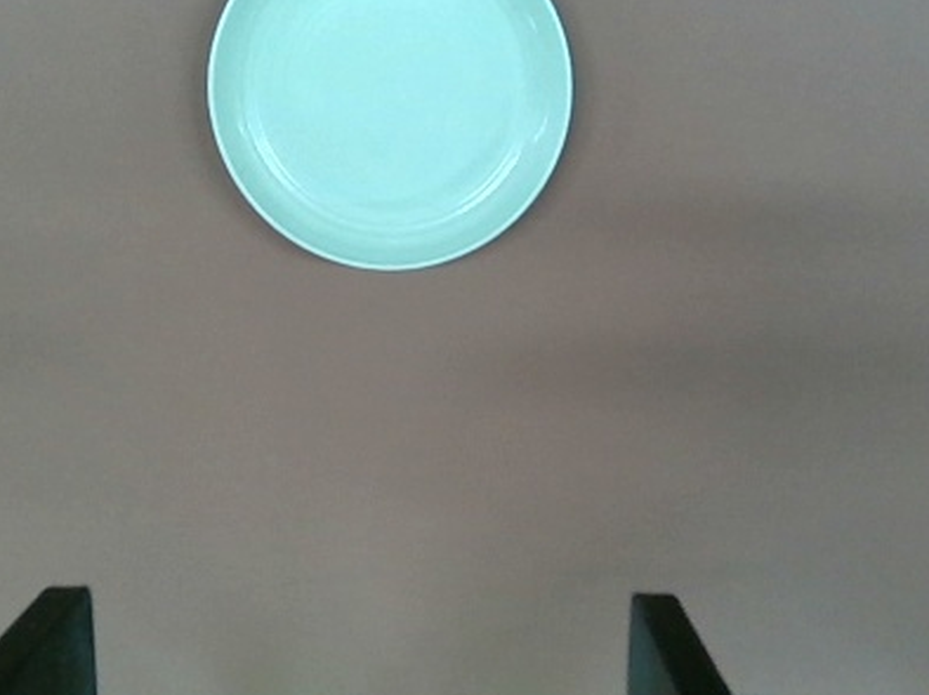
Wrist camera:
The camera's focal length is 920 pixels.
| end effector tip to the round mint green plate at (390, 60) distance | 394 millimeters |
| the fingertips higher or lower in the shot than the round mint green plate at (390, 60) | lower |
